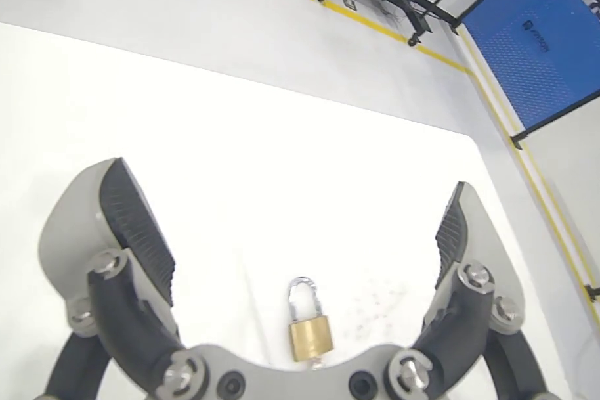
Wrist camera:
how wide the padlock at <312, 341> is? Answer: ~1.3 inches
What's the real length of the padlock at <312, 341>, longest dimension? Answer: ~3.1 inches
